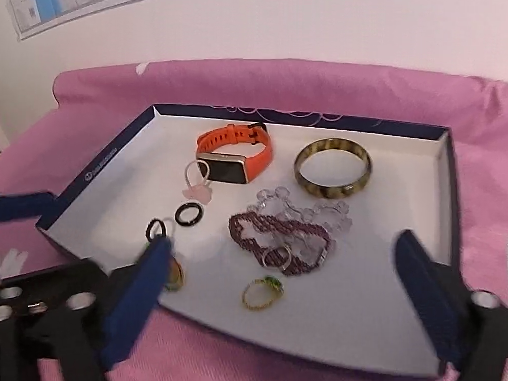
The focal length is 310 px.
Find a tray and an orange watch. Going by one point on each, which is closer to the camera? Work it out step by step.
Tray: at (349, 313), depth ≈ 15.7 cm
Orange watch: at (227, 168), depth ≈ 24.1 cm
Compare the depths: 15.7 < 24.1
Closer to the camera: tray
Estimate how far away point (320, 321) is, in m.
0.16
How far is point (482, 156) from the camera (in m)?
0.22
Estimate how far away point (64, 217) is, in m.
0.22
